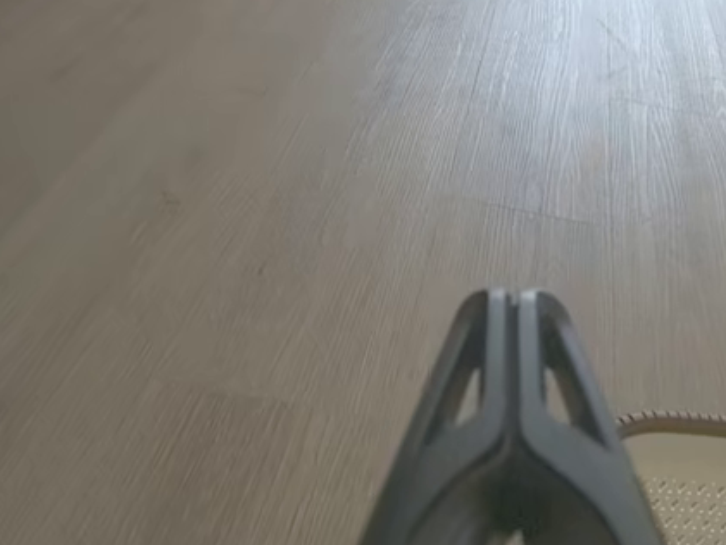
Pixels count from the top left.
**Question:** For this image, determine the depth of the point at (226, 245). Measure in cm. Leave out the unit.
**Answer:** 79.0

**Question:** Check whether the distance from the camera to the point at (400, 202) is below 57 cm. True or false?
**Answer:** False.

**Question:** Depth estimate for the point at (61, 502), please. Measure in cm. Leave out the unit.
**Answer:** 59.2

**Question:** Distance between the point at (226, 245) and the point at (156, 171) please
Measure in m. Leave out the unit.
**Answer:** 0.137

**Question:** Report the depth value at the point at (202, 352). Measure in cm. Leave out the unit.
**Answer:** 69.2

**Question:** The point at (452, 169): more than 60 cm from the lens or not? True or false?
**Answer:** True.

